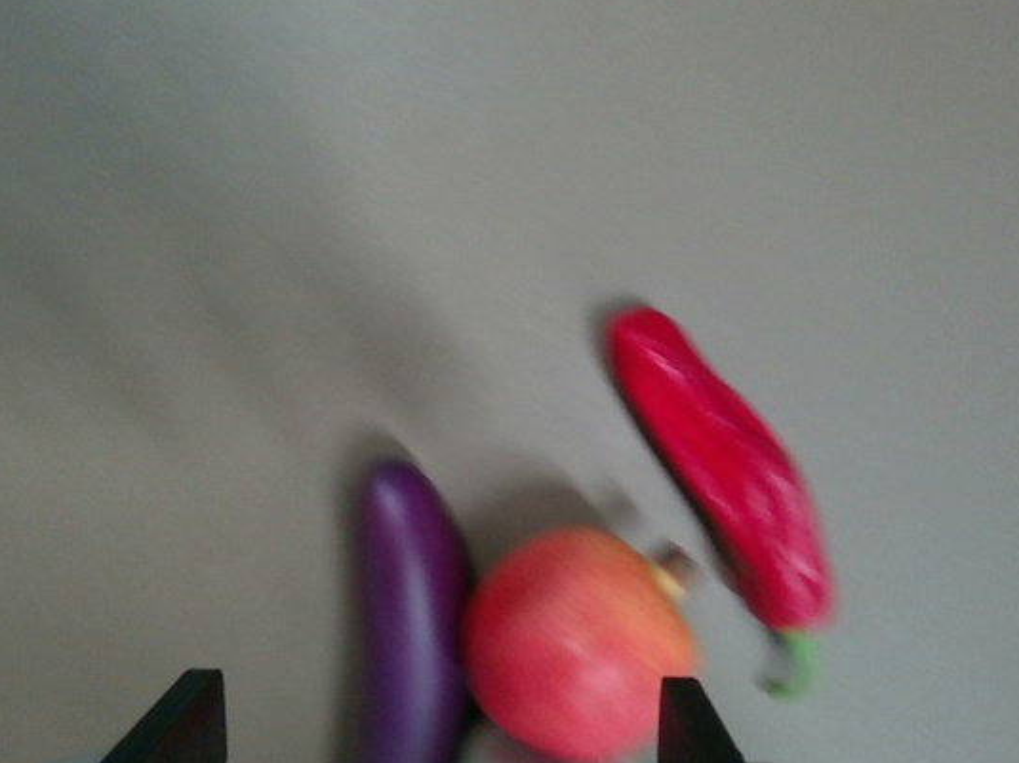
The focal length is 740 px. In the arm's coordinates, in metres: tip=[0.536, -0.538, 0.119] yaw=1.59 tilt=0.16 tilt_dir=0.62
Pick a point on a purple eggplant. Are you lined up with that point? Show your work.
Purple eggplant: at (414, 556)
Going straight down, the gripper lands at: (435, 572)
Offset right in the image ≈ -0.007 m
Offset up in the image ≈ 0.006 m
Image right, in the arm's axes = (cos(yaw), sin(yaw)) = (cos(1.59), sin(1.59)) = (-0.019, 1.000)
Image up, in the arm's axes = (-sin(yaw), cos(yaw)) = (-1.000, -0.019)
Move = offset right × image right + offset up × image up = -0.007 × (-0.019, 1.000) + 0.006 × (-1.000, -0.019) = (-0.006, -0.007) m
New position = tip + move = (0.536, -0.538) + (-0.006, -0.007) = (0.530, -0.545) m
Length of the move = √((-0.006)² + (-0.007)²) = 0.009 m
Lined up (within 0.02 m)? 0.009 < 0.02, so yes
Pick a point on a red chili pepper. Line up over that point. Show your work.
Red chili pepper: at (732, 465)
Going straight down, the gripper lands at: (435, 572)
Offset right in the image ≈ 0.102 m
Offset up in the image ≈ 0.032 m
Image right, in the arm's axes = (cos(yaw), sin(yaw)) = (cos(1.59), sin(1.59)) = (-0.019, 1.000)
Image up, in the arm's axes = (-sin(yaw), cos(yaw)) = (-1.000, -0.019)
Move = offset right × image right + offset up × image up = 0.102 × (-0.019, 1.000) + 0.032 × (-1.000, -0.019) = (-0.034, 0.101) m
New position = tip + move = (0.536, -0.538) + (-0.034, 0.101) = (0.502, -0.437) m
Length of the move = √((-0.034)² + 0.101²) = 0.107 m
Lined up already (within 0.02 m)? 0.107 ≥ 0.02, so no
